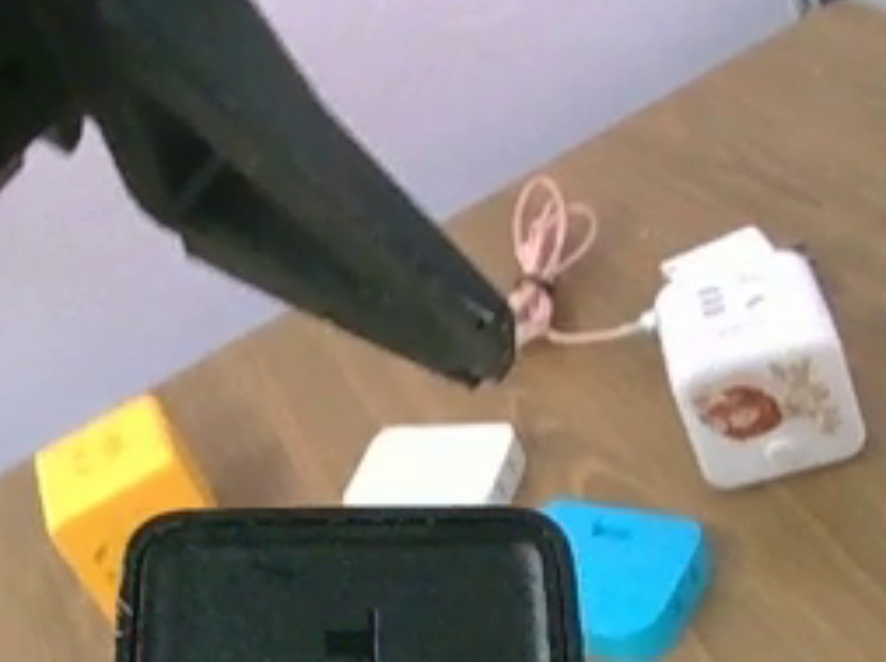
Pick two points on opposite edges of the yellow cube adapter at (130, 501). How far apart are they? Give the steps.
Actual size ≈ 6.0 cm
Endpoints: (58, 543), (192, 466)
Apparent size = √((192 − 58)² + (543 − 466)²) = 155 px
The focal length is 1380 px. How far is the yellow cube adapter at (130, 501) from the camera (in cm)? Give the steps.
Distance = focal length × actual size ÷ apparent size = 1380 × 6.0 ÷ 155 = 53.4 cm
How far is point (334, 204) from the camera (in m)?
0.155
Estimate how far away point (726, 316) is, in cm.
47.4
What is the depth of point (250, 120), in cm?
15.5
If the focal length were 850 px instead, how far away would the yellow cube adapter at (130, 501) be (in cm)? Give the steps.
Distance = focal length × actual size ÷ apparent size = 850 × 6.0 ÷ 155 = 32.9 cm
